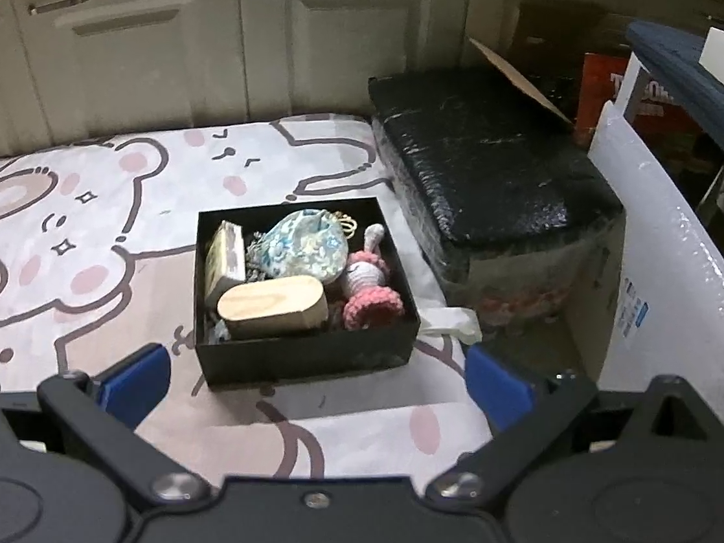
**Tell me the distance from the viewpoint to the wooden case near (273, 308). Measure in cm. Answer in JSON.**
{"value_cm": 40.1}

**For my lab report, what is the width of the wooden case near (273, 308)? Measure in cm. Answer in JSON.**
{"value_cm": 4.9}

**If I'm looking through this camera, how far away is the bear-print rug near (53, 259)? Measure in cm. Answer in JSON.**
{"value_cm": 55.3}

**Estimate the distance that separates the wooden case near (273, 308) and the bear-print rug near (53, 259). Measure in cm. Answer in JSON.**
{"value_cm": 34.3}

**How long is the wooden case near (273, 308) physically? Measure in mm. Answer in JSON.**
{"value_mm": 93}

